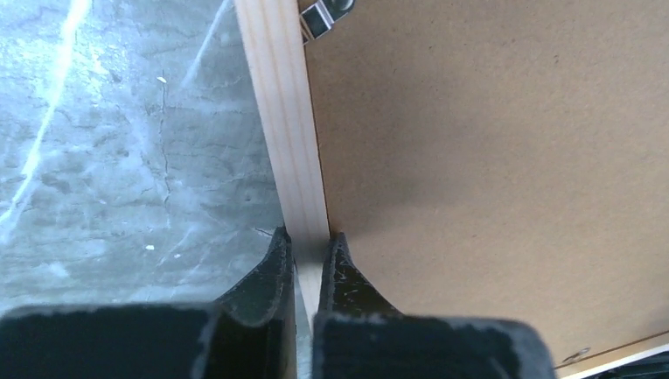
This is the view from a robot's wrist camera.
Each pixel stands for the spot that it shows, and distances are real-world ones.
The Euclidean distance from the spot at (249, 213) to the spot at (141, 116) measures 52 millimetres.
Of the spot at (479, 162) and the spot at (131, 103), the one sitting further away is the spot at (479, 162).
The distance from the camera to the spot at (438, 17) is 113 millimetres.
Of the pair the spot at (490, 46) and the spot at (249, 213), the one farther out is the spot at (249, 213).
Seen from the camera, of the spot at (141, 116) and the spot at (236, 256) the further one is the spot at (236, 256).
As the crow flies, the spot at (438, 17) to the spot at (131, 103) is 95 millimetres.
